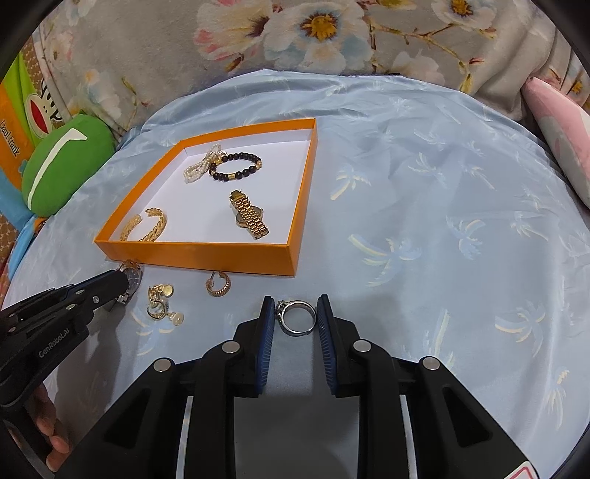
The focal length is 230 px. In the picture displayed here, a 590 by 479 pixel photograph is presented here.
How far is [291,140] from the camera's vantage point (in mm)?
277

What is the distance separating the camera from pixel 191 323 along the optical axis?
134mm

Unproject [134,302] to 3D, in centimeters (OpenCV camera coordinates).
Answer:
(-13.3, 4.4, 14.9)

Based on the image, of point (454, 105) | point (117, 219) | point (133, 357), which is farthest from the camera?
point (454, 105)

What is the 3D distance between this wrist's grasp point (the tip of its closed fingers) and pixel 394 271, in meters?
0.07

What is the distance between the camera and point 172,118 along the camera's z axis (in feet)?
1.30

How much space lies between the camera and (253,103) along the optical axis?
1.122 ft

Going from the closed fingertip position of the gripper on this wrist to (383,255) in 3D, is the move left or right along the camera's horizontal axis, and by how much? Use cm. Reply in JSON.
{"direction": "right", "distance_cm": 5.7}

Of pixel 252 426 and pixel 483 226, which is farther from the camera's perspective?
pixel 483 226

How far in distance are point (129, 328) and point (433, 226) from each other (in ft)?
0.82

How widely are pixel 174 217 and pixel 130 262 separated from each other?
6.8cm

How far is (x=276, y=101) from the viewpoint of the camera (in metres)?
0.33

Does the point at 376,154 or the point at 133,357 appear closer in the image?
the point at 133,357

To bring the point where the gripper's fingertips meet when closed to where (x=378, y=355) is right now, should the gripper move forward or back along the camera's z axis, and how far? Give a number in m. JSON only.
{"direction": "back", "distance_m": 0.061}

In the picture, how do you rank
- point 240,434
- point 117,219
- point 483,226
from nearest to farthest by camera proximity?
point 240,434 < point 483,226 < point 117,219

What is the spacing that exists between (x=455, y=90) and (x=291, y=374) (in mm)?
589

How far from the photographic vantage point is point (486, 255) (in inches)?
5.27

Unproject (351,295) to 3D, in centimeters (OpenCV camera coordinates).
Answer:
(3.3, 2.9, 13.3)

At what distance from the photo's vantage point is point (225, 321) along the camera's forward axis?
5.26 inches

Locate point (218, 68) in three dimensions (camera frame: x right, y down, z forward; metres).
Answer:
(-0.172, -0.396, 0.367)

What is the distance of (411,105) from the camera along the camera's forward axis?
0.911 feet

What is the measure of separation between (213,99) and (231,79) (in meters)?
0.05

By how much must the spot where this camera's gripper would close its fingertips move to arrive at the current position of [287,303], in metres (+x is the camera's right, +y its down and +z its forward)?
(-0.007, -0.003, 0.005)

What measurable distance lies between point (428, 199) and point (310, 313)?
5.56 inches

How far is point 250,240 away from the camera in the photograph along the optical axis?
174 mm

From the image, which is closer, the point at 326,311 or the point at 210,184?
the point at 326,311

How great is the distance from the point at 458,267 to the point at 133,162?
0.54 metres
